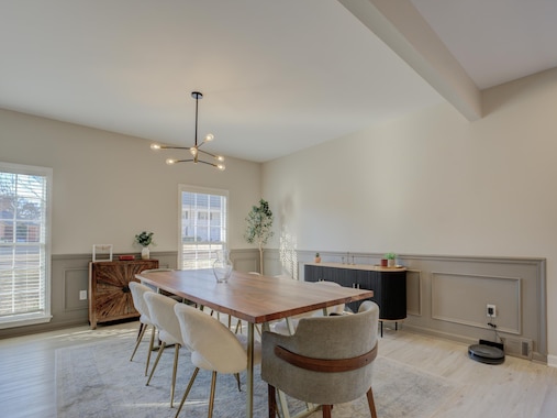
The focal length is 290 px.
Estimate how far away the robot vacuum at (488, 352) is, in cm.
285.5
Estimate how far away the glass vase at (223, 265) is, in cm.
260.5
